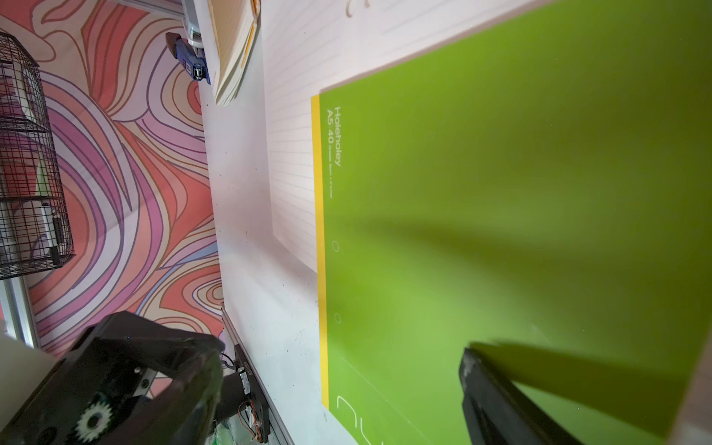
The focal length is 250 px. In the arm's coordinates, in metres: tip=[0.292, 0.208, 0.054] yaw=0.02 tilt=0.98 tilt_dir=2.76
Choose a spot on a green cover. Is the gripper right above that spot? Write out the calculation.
Green cover: at (500, 231)
Where the gripper would land: (415, 329)
Offset right in the image ≈ 0.034 m
Offset up in the image ≈ 0.049 m
Image right, in the arm's axes = (cos(yaw), sin(yaw)) = (cos(0.02), sin(0.02)) = (1.000, 0.020)
Image up, in the arm's axes = (-sin(yaw), cos(yaw)) = (-0.020, 1.000)
Move = offset right * image right + offset up * image up = 0.034 * (1.000, 0.020) + 0.049 * (-0.020, 1.000) = (0.033, 0.050) m
Goal = tip + move = (0.292, 0.208) + (0.033, 0.050) = (0.325, 0.258) m
Distance to move = sqrt(0.033^2 + 0.050^2) = 0.060 m
Lined up (within 0.02 m)? 0.060 >= 0.02, so no
